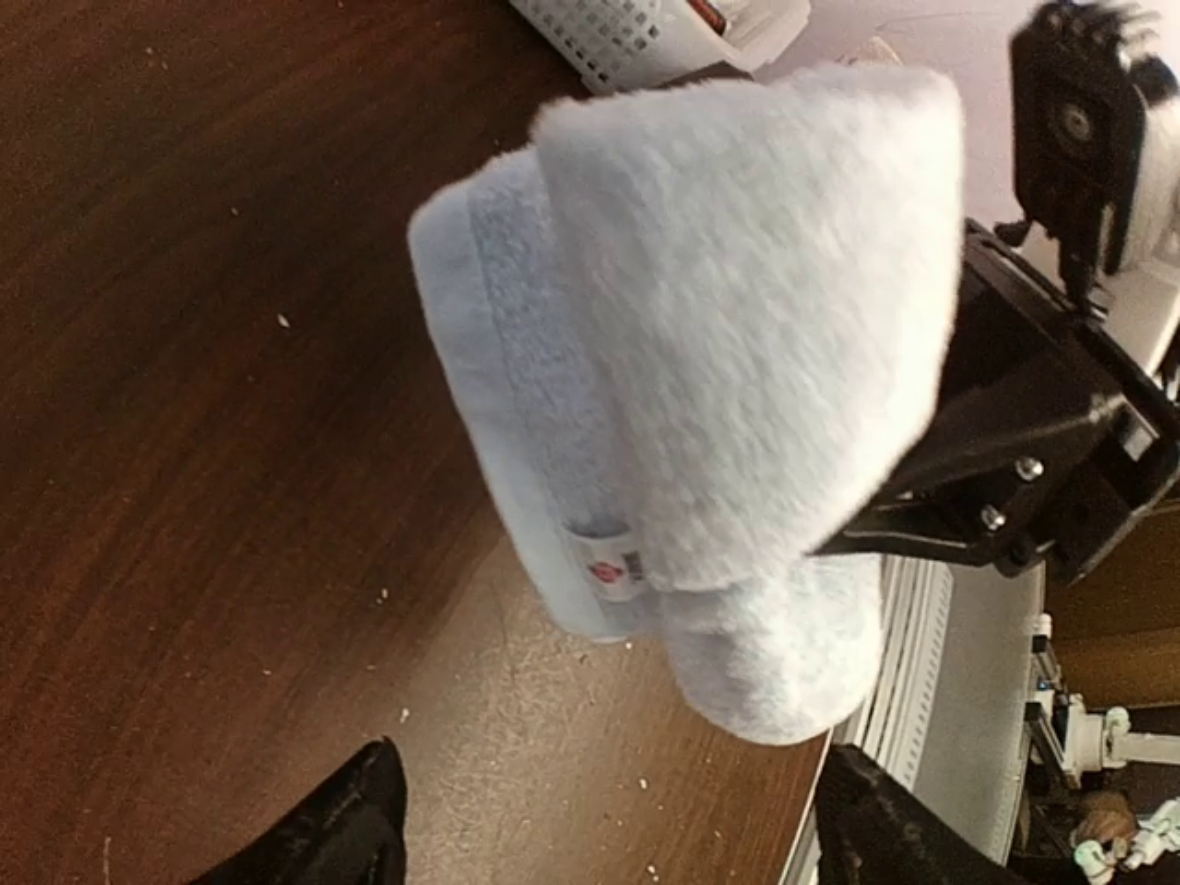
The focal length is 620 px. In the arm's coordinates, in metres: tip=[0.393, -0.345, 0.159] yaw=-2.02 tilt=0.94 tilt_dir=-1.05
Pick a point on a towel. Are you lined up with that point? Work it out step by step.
Towel: pixel (690, 295)
Where the gripper would land if lowered vertically: (362, 697)
Error right in the picture ≈ -0.022 m (measured in the arm's xy plane; from this camera angle, the point appears right of the landing spot)
Error up in the picture ≈ 0.060 m
Picture right, in the arm's axes = (cos(yaw), sin(yaw)) = (cos(-2.02), sin(-2.02)) = (-0.434, -0.901)
Picture up, in the arm's axes = (-sin(yaw), cos(yaw)) = (0.901, -0.434)
Move = error right · picture right + error up · picture up = -0.022 · (-0.434, -0.901) + 0.060 · (0.901, -0.434) = (0.064, -0.006) m
New position = tip + move = (0.393, -0.345) + (0.064, -0.006) = (0.457, -0.351) m
Distance to move = √(0.064² + (-0.006)²) = 0.064 m
Lined up (within 0.02 m)? 0.064 ≥ 0.02, so no
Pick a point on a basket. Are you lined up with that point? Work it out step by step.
Basket: pixel (624, 45)
Where the gripper would land if lowered vertically: (362, 697)
Error right in the picture ≈ 0.077 m
Error up in the picture ≈ 0.350 m
Picture right, in the arm's axes = (cos(yaw), sin(yaw)) = (cos(-2.02), sin(-2.02)) = (-0.434, -0.901)
Picture up, in the arm's axes = (-sin(yaw), cos(yaw)) = (0.901, -0.434)
Move = error right · picture right + error up · picture up = 0.077 · (-0.434, -0.901) + 0.350 · (0.901, -0.434) = (0.282, -0.221) m
New position = tip + move = (0.393, -0.345) + (0.282, -0.221) = (0.675, -0.566) m
Distance to move = √(0.282² + (-0.221)²) = 0.358 m
Lined up (within 0.02 m)? 0.358 ≥ 0.02, so no
